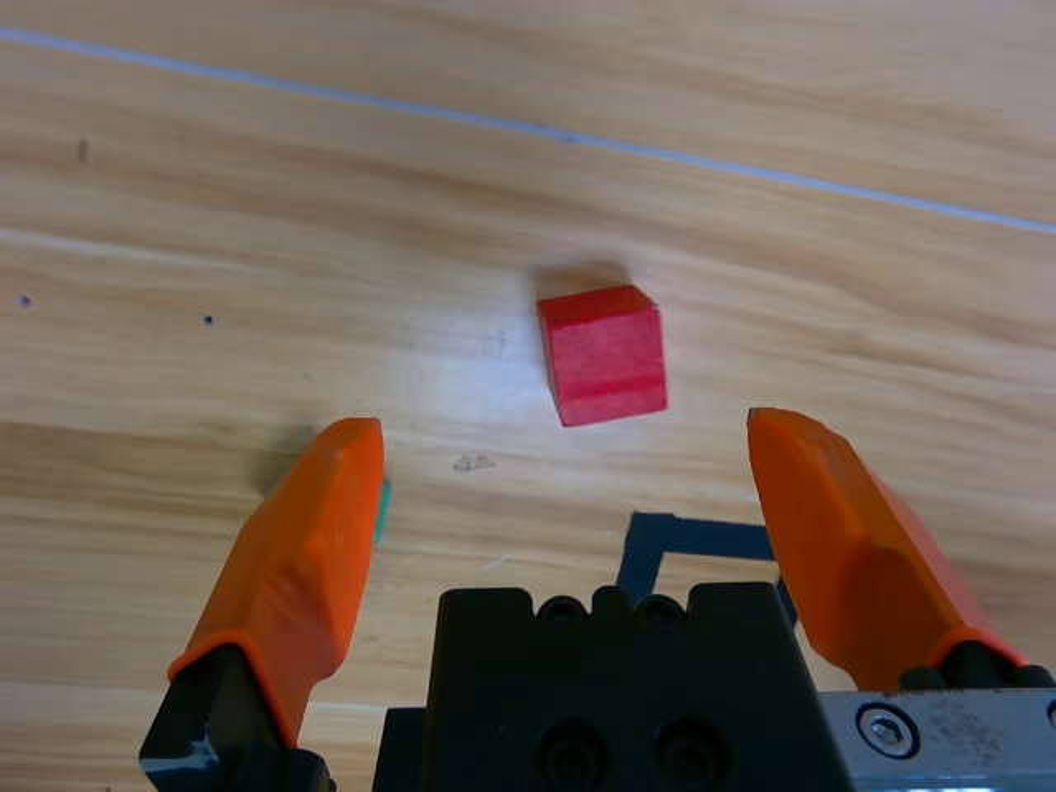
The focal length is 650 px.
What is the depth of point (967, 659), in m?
0.082
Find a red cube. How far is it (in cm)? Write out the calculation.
Location: (603, 355)
Edges: (595, 291), (618, 418)
Size in pixels = √((618 - 595)² + (418 - 291)²) = 129 px
Actual size ≈ 5.0 cm
Distance = focal length × actual size / size in pixels = 650 × 5.0 / 129 = 25.2 cm
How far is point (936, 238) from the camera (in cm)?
26.5
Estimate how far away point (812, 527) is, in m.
0.112
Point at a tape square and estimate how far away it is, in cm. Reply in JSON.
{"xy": [662, 537], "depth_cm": 30.9}
